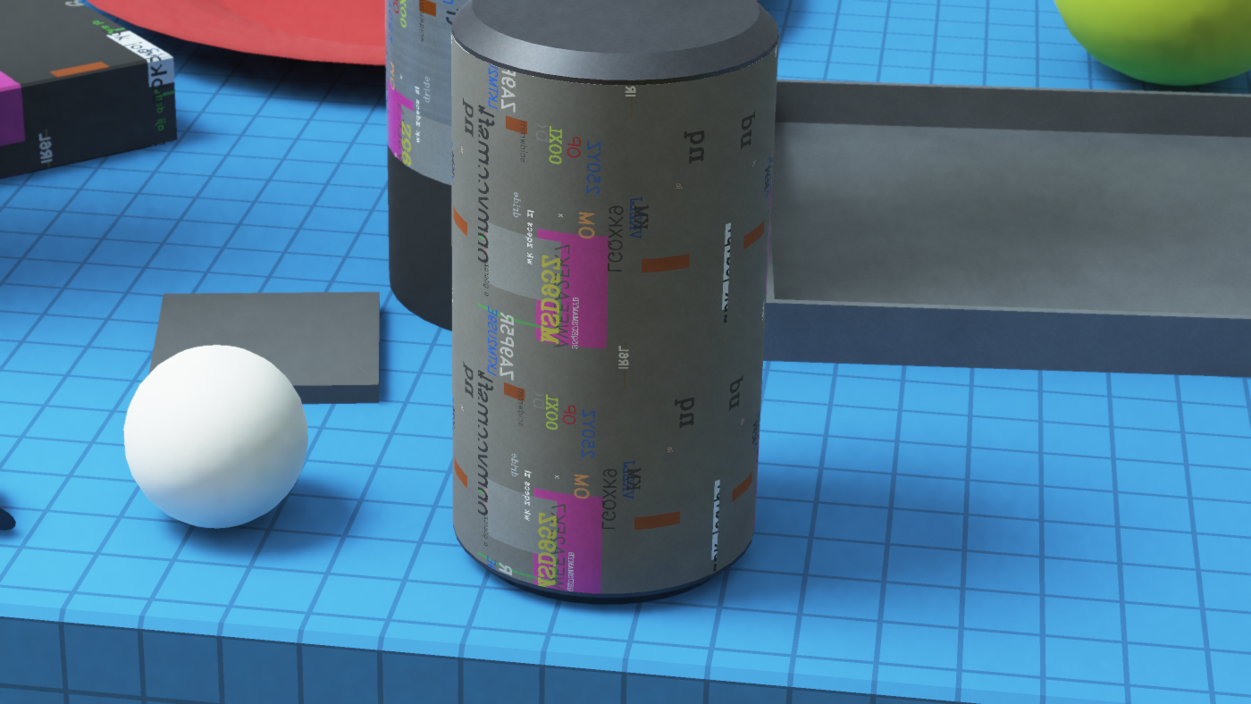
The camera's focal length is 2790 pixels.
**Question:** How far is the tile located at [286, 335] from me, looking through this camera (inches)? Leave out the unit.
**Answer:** 27.3

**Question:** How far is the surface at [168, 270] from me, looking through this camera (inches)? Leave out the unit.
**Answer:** 29.2

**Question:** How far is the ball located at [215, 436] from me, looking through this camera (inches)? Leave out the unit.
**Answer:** 23.3

